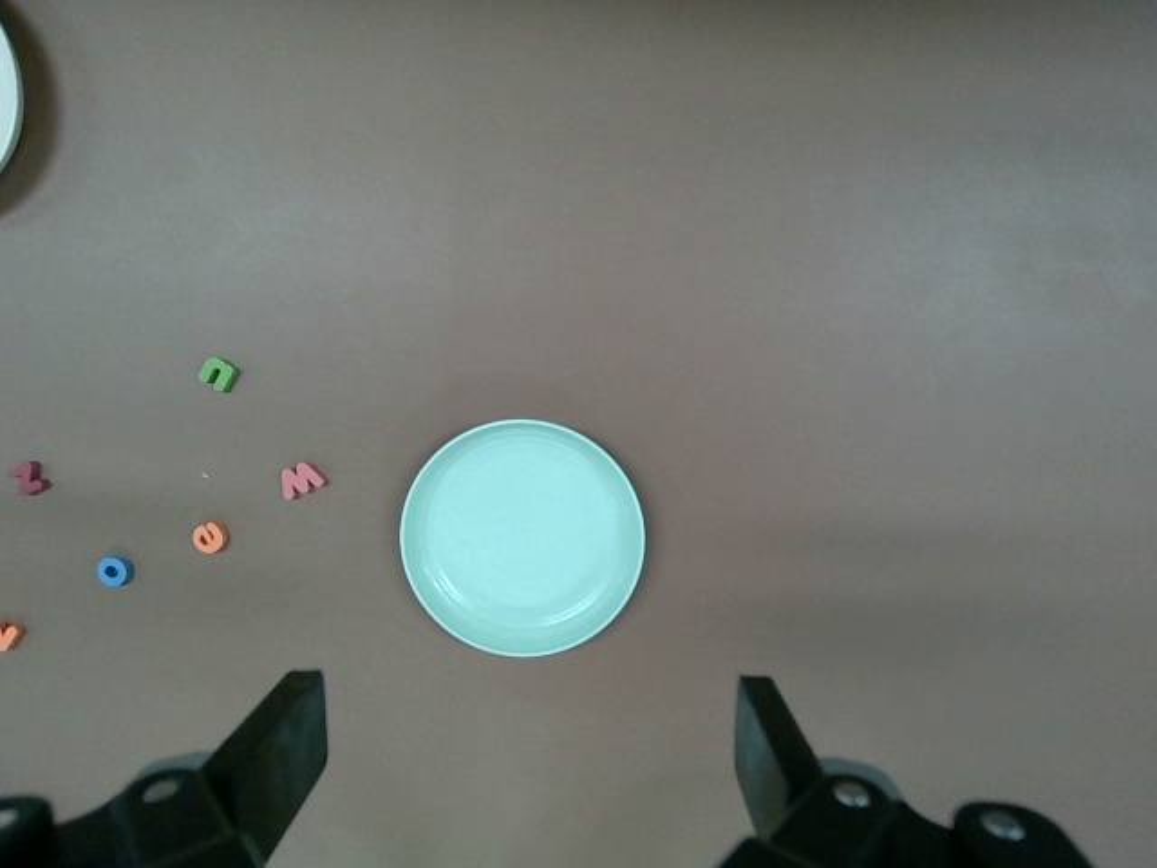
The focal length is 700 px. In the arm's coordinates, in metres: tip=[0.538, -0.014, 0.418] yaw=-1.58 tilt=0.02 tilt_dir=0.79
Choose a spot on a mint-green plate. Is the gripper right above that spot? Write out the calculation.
Mint-green plate: at (525, 541)
Spot straight below the gripper: (571, 457)
Offset right in the picture ~ -0.039 m
Offset up in the picture ~ -0.071 m
Picture right, in the arm's axes = (cos(yaw), sin(yaw)) = (cos(-1.58), sin(-1.58)) = (-0.009, -1.000)
Picture up, in the arm's axes = (-sin(yaw), cos(yaw)) = (1.000, -0.009)
Move = offset right * picture right + offset up * picture up = -0.039 * (-0.009, -1.000) + (-0.071) * (1.000, -0.009) = (-0.071, 0.040) m
Target = tip + move = (0.538, -0.014) + (-0.071, 0.040) = (0.467, 0.026) m
Length of the move = sqrt((-0.071)**2 + 0.040**2) = 0.081 m
Lined up (within 0.02 m)? 0.081 >= 0.02, so no
